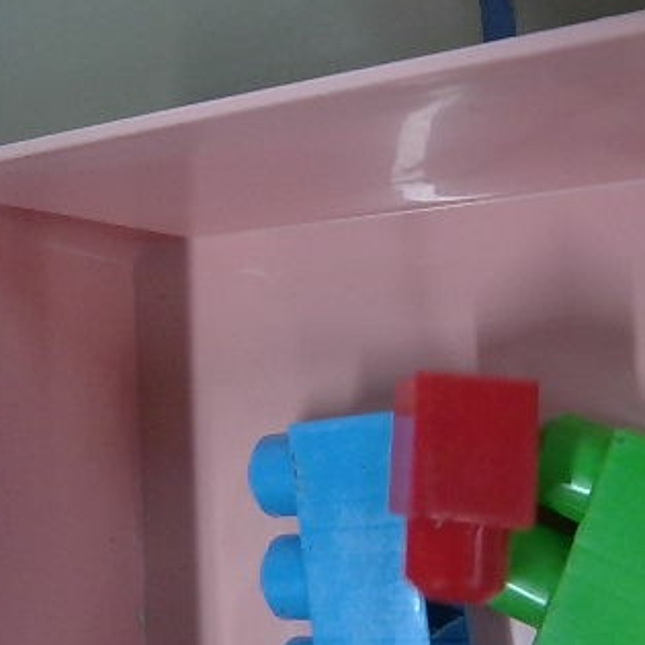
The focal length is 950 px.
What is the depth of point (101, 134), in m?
0.226
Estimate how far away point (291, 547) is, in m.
0.286
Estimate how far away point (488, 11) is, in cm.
29.1
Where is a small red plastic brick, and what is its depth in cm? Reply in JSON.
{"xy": [463, 426], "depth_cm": 23.1}
